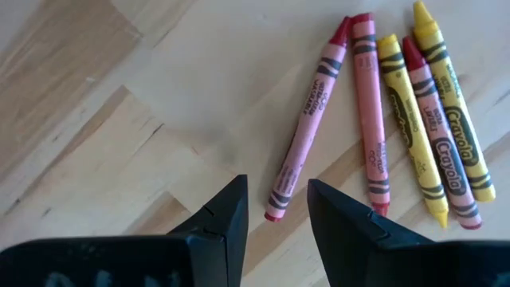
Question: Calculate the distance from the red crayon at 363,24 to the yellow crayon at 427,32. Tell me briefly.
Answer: I'd say 0.026 m.

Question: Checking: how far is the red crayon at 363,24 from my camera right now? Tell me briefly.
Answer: Roughly 0.100 m from the viewpoint.

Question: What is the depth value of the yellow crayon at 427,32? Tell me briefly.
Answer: Roughly 0.101 m from the viewpoint.

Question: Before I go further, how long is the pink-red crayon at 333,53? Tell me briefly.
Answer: It comes to about 0.092 m.

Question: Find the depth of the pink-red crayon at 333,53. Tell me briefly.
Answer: Estimated at 0.103 m.

